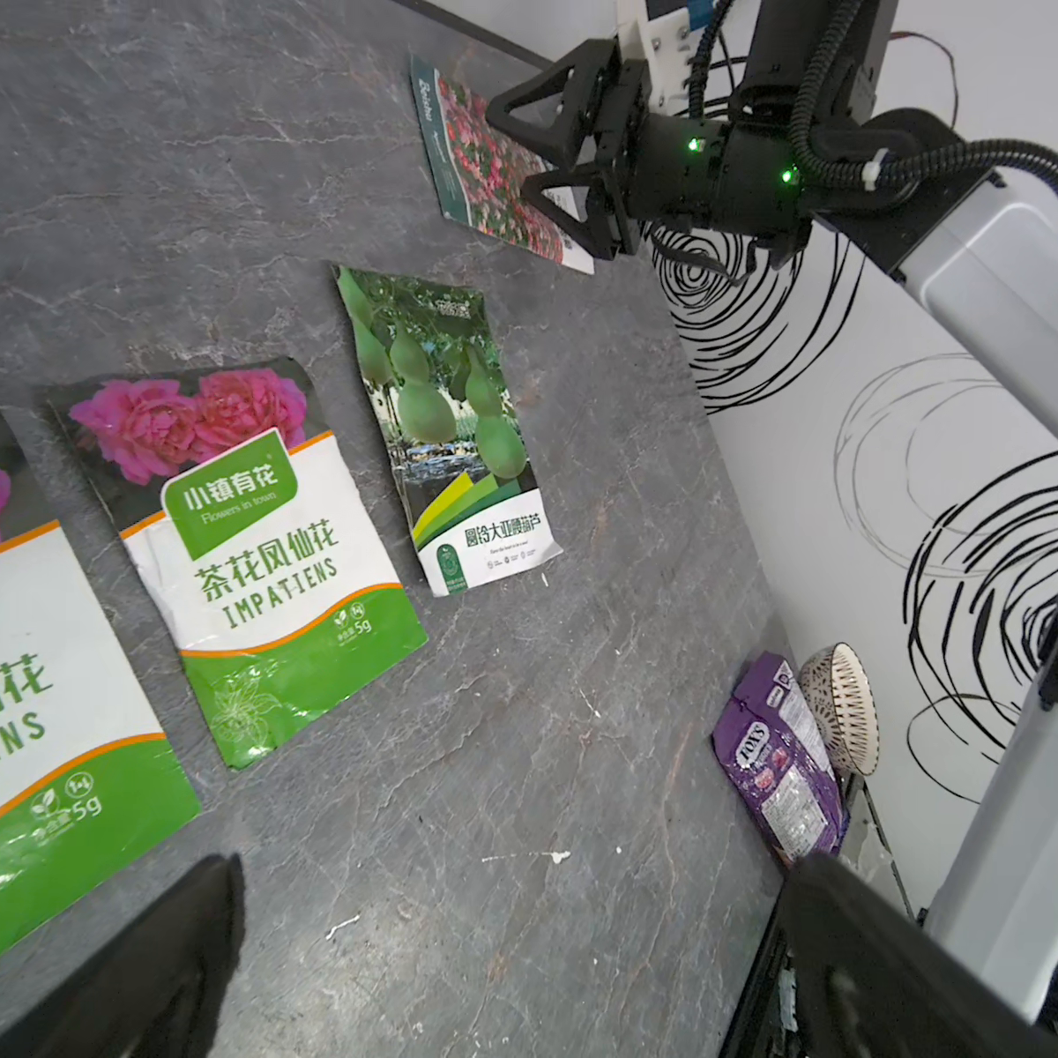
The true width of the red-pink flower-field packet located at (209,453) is 9.9 cm.
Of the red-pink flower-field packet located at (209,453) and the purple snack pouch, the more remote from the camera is the purple snack pouch.
